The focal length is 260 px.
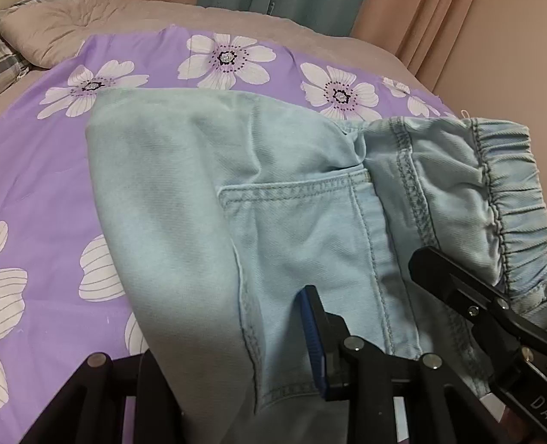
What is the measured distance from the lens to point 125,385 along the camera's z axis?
6.0 centimetres

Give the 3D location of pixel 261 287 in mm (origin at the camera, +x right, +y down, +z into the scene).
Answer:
(-6, 31, 123)

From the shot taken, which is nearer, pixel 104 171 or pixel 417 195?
pixel 104 171

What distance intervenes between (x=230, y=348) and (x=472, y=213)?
140 mm

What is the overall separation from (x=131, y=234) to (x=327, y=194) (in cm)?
10.9

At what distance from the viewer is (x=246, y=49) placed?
525 mm

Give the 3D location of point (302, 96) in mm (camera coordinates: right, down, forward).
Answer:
(61, -260, 500)

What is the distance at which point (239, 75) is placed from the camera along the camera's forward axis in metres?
0.50

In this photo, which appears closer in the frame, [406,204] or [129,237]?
[129,237]

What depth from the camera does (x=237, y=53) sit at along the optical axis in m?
0.51

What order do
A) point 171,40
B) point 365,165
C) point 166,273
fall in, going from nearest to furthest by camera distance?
point 166,273, point 365,165, point 171,40

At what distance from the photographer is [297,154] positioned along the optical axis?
0.14 m

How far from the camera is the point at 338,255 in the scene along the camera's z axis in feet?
0.47

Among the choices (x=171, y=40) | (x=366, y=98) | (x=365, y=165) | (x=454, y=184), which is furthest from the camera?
(x=366, y=98)

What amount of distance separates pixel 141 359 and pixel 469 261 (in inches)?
6.20

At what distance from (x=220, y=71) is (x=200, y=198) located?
0.52 meters

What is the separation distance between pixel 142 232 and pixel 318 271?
0.09 meters

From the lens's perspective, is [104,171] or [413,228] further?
[413,228]

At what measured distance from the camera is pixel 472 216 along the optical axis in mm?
116

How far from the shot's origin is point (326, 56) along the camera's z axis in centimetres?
71.0

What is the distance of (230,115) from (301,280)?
3.72 inches

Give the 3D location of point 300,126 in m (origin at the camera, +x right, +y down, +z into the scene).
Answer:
(0.016, -0.058, 0.153)

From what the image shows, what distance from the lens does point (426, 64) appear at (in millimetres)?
1152
